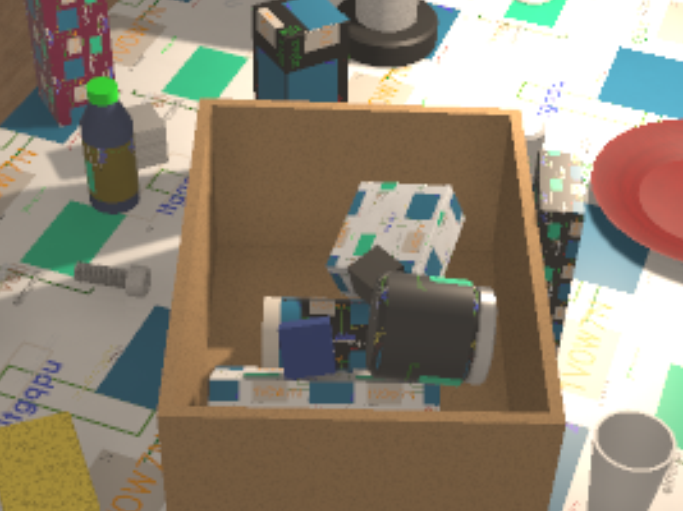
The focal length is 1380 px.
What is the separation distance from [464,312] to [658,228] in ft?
1.385

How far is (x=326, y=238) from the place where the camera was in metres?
1.401

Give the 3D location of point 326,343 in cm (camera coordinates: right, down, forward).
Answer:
(-1.3, 7.2, 112.5)

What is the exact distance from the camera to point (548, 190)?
1.202 metres

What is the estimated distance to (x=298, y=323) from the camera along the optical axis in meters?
1.148

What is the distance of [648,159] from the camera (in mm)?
1526

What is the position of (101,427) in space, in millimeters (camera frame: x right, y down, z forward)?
(-212, 152, 1218)

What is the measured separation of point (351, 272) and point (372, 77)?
1.693ft

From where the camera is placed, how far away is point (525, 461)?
1.033 metres

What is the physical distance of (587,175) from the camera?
151.4cm

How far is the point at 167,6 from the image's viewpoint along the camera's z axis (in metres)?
1.746

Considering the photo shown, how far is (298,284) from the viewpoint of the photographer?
1362mm

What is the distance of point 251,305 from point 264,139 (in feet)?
0.521

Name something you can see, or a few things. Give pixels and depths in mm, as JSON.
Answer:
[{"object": "box", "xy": [397, 228], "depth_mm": 1241}, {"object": "bolt", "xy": [116, 277], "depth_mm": 1336}, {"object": "jar", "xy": [431, 330], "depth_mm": 1090}]
